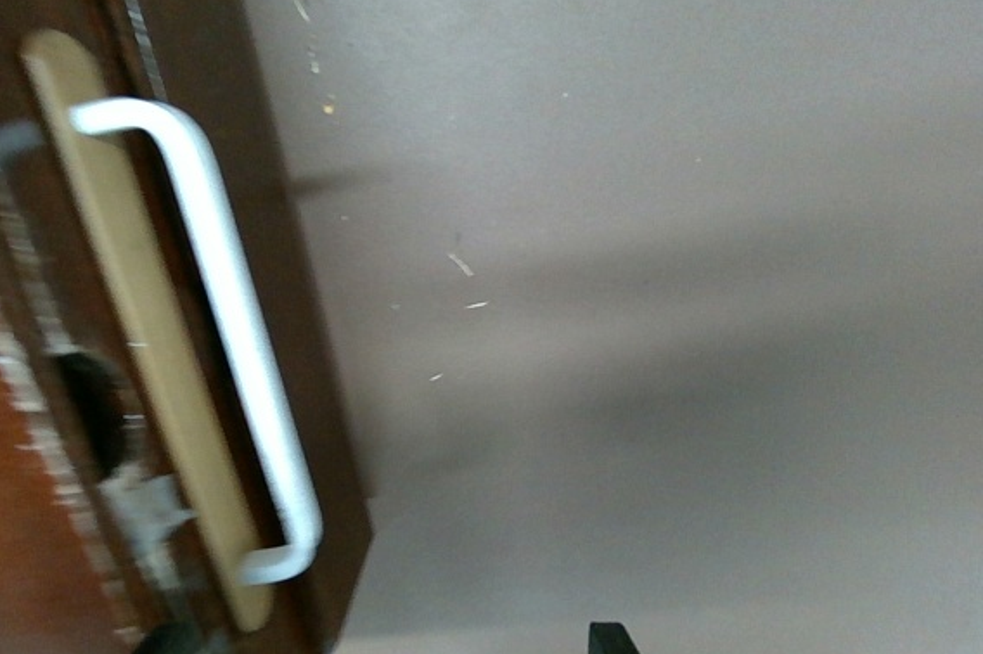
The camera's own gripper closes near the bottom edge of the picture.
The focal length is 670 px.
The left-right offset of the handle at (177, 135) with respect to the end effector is 0.063 metres to the left.
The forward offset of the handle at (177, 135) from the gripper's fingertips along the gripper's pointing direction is 0.038 metres.
